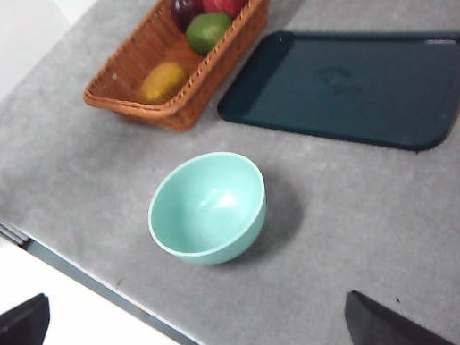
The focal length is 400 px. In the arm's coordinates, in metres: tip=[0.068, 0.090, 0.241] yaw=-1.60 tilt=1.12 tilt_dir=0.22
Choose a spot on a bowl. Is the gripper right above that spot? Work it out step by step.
Bowl: pixel (209, 206)
Going straight down, the gripper lands: below the image
Offset right in the image: about -0.086 m
Offset up in the image: about 0.225 m
Image right, in the arm's axes = (cos(yaw), sin(yaw)) = (cos(-1.60), sin(-1.60)) = (-0.029, -1.000)
Image up, in the arm's axes = (-sin(yaw), cos(yaw)) = (1.000, -0.029)
Move = offset right * image right + offset up * image up = -0.086 * (-0.029, -1.000) + 0.225 * (1.000, -0.029) = (0.227, 0.079) m
Goal = tip + move = (0.068, 0.090) + (0.227, 0.079) = (0.295, 0.169) m
Length of the move = sqrt(0.227^2 + 0.079^2) = 0.240 m
Lined up (within 0.02 m)? 0.240 >= 0.02, so no
